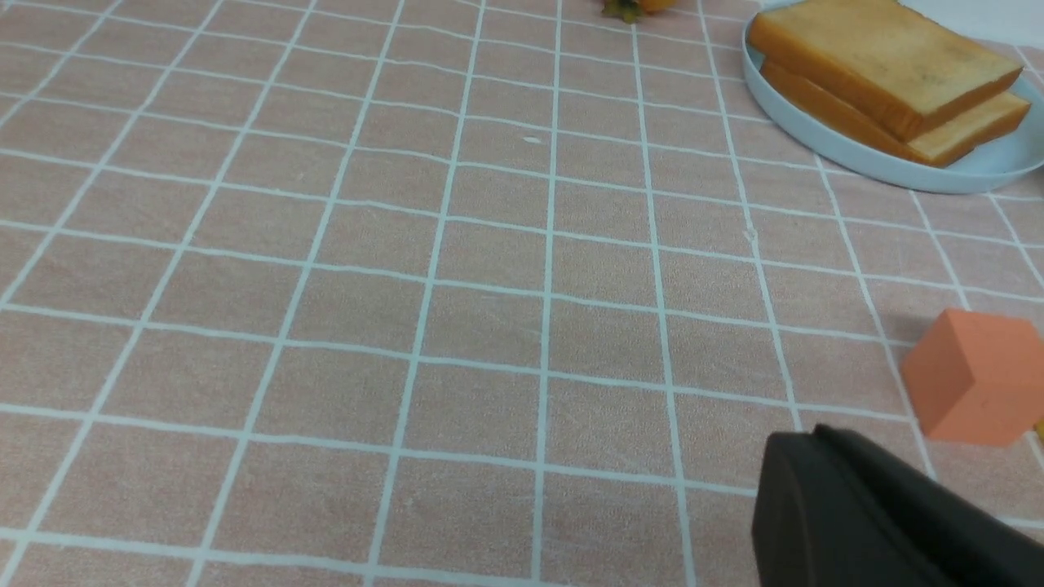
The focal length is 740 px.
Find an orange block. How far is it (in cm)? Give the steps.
Pixel: (975, 376)
Endpoints: (972, 312), (972, 443)
Size in pixels = 443 - 312 = 131 px
Physical size: about 5.0 cm
Depth = focal length * physical size / size in pixels = 740 * 5.0 / 131 = 28.2 cm
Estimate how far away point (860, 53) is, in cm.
41.9
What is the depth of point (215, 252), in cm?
29.3
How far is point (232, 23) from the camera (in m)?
0.407
